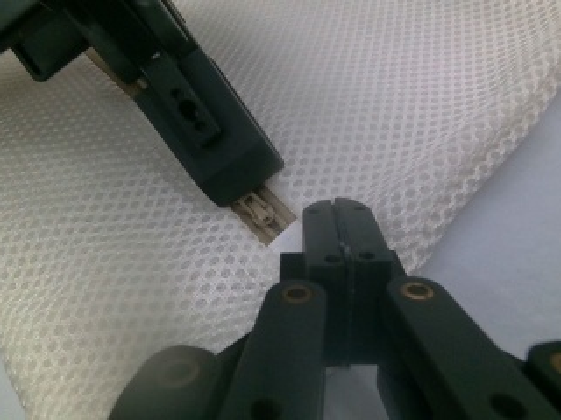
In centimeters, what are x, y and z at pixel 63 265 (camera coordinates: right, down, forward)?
(-6.2, 1.6, 11.1)

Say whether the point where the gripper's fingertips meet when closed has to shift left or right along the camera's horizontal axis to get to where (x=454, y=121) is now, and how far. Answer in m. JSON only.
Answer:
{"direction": "right", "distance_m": 0.044}

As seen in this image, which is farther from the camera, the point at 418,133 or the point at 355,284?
the point at 418,133

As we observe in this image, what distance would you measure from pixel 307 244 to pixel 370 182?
39 millimetres

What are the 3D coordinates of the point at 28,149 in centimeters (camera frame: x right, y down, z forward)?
(-9.9, -2.4, 15.4)

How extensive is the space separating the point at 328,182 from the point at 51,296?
82 mm

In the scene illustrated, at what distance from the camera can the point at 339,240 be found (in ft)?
0.270

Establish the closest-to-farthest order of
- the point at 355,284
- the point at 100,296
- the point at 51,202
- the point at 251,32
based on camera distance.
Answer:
the point at 355,284, the point at 100,296, the point at 51,202, the point at 251,32

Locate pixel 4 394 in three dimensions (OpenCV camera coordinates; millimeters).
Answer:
(-88, 59, 124)

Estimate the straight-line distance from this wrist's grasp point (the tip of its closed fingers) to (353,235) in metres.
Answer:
0.029

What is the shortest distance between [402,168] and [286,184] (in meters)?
0.038

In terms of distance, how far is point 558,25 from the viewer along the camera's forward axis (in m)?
0.158

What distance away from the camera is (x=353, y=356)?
0.077m

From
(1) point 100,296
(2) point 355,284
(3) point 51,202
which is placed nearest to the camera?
(2) point 355,284

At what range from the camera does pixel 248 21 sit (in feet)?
0.662

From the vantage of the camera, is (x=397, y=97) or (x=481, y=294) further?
(x=397, y=97)

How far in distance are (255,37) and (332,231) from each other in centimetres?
14.4

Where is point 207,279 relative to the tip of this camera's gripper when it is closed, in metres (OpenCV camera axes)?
(-0.033, 0.009, -0.014)

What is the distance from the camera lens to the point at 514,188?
0.132m

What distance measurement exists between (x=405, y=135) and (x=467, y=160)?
0.078ft

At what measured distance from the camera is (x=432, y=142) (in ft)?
0.386

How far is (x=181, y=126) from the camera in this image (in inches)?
4.43

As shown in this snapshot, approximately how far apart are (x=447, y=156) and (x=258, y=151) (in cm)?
5.6

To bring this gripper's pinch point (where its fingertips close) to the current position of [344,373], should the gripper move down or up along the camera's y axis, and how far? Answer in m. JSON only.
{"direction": "down", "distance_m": 0.034}

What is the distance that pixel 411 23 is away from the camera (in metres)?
0.183

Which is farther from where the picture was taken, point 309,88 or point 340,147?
point 309,88

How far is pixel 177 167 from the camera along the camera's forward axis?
0.445 feet
